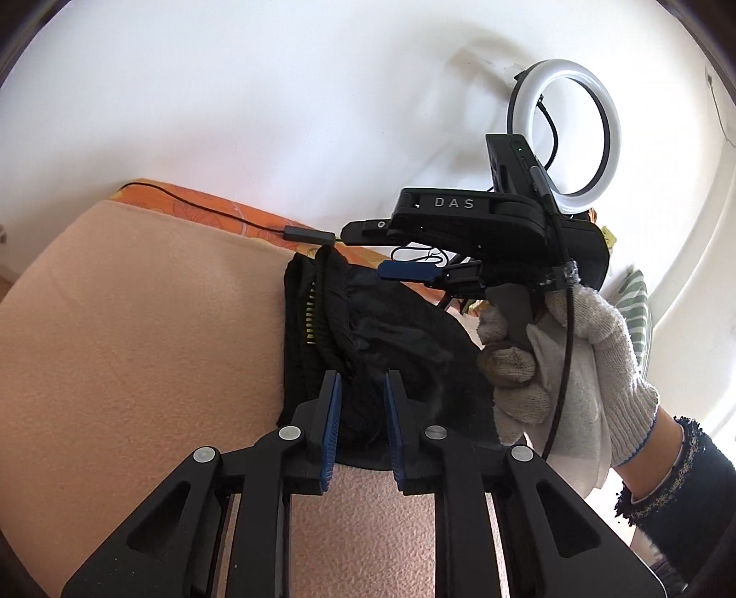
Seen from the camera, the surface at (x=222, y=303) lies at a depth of 220mm.
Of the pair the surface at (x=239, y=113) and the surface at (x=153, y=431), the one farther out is the surface at (x=239, y=113).
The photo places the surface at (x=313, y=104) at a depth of 295mm.
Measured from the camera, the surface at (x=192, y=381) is 156mm away.
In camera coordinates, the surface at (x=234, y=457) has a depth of 68mm.
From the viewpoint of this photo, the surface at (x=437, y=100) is 312mm away.
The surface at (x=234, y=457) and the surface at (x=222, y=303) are 178mm apart.
